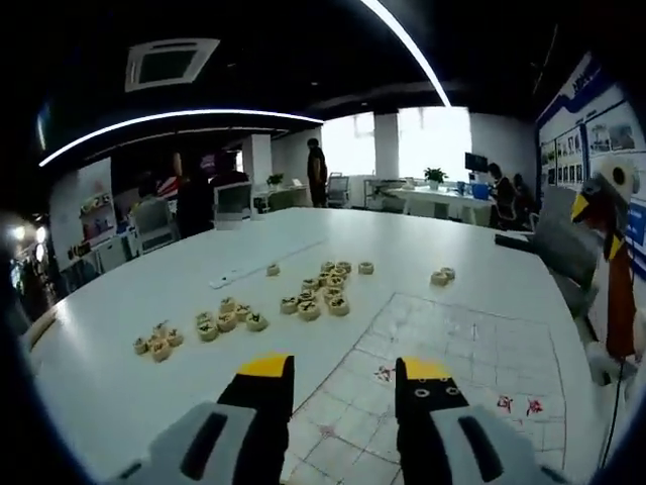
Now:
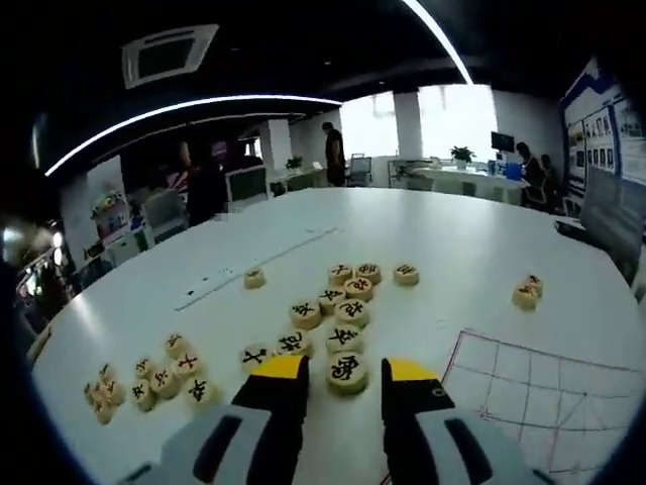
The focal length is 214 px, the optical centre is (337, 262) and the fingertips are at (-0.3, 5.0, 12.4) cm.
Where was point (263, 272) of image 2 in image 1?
[265, 274]
